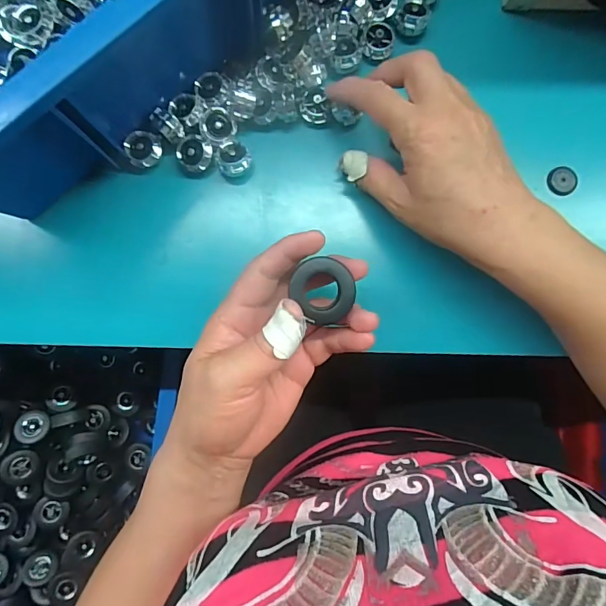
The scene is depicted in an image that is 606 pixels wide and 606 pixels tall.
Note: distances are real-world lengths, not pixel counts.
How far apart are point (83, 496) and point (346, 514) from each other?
1.331 feet

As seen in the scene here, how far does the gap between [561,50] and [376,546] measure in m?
0.39

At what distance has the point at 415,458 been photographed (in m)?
0.31

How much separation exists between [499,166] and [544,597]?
8.19 inches

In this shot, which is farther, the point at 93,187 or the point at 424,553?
the point at 93,187

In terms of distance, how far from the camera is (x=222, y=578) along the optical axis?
0.693ft

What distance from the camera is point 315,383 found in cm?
52.5

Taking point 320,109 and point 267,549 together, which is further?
point 320,109

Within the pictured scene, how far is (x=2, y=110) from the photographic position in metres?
0.20

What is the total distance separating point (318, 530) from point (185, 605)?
72 mm

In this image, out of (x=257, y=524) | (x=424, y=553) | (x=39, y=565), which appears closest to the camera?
(x=424, y=553)

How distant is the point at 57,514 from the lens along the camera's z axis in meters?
0.48

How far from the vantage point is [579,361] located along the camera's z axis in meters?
0.28

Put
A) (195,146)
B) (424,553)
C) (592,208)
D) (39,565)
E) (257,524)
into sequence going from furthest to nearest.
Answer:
1. (39,565)
2. (592,208)
3. (195,146)
4. (257,524)
5. (424,553)

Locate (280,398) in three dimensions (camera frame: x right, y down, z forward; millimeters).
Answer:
(-14, 58, 262)

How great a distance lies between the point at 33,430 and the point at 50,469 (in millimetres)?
48

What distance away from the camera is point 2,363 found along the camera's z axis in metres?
0.48

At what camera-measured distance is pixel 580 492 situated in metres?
0.22

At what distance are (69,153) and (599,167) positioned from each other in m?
0.39

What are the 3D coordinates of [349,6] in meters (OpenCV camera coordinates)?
(0.033, -0.211, 0.301)

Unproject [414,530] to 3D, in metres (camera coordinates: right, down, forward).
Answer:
(0.056, 0.115, 0.218)

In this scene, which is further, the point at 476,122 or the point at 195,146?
the point at 195,146

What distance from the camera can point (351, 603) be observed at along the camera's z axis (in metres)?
0.18
